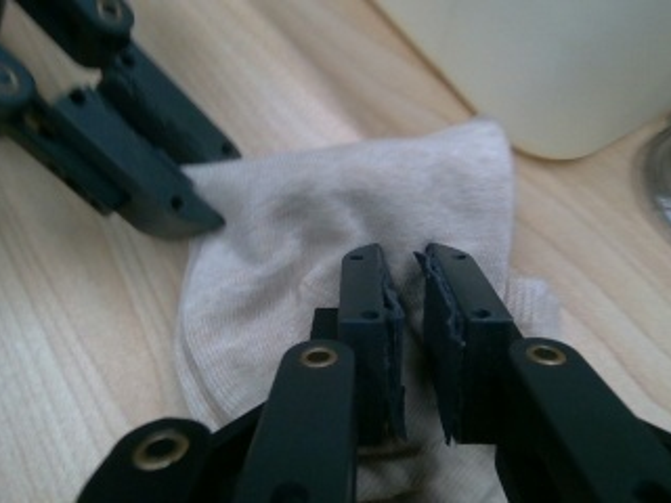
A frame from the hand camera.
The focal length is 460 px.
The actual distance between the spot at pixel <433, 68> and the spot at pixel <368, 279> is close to 118 millimeters.
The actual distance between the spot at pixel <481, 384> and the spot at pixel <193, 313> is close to 59 millimeters.
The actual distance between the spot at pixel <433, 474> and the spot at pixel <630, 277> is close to 92 millimeters.
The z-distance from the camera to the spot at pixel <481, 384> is 68 millimeters.
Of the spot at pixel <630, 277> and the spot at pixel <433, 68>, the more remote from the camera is the spot at pixel <433, 68>.
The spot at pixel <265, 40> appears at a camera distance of 167 millimeters.
